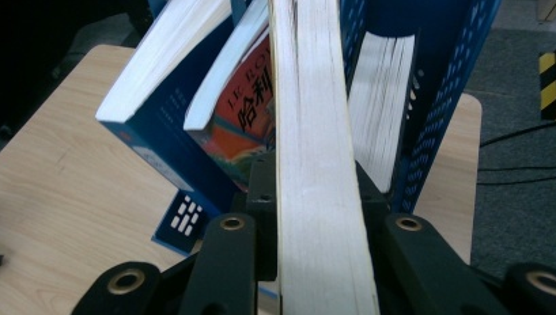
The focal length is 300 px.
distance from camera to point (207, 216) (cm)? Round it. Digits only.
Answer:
42
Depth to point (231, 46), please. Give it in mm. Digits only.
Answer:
217
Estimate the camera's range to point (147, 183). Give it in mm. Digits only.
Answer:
467
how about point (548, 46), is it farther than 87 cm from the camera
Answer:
yes
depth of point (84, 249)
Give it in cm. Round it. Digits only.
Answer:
43
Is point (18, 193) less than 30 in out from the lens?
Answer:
yes
